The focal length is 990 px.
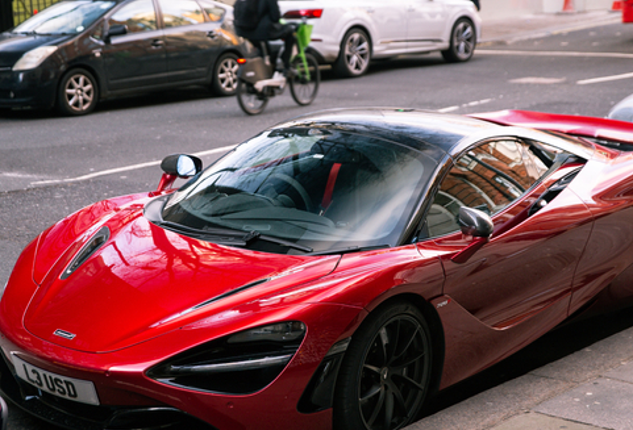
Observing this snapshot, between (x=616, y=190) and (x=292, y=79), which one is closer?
(x=616, y=190)

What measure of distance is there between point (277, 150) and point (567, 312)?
165 centimetres

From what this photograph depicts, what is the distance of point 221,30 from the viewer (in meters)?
15.0

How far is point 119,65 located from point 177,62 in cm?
95

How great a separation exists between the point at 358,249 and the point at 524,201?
1.04 meters

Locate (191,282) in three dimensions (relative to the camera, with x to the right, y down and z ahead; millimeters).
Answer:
(-490, 263, 3876)

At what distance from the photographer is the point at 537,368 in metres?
4.78

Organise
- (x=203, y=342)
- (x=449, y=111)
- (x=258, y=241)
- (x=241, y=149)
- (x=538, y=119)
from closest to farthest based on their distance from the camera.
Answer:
(x=203, y=342) → (x=258, y=241) → (x=241, y=149) → (x=538, y=119) → (x=449, y=111)

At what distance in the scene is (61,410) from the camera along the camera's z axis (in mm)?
3732

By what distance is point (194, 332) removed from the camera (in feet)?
11.7

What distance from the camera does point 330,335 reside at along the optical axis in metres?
3.65

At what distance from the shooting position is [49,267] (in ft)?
14.4

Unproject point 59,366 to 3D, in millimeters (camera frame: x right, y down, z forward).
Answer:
(-945, 557, 3637)

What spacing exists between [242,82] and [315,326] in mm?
9523

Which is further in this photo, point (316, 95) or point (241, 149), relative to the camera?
point (316, 95)

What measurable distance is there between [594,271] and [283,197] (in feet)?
5.53

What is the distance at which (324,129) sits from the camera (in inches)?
192

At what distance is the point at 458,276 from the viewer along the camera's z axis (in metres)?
4.20

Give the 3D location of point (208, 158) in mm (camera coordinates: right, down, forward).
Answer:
(-1091, -572, 9993)

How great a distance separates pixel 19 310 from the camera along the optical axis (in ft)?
13.4

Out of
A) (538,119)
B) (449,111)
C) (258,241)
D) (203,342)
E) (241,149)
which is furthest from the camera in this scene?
(449,111)

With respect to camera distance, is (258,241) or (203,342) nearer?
(203,342)

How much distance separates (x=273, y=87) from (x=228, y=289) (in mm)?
9533
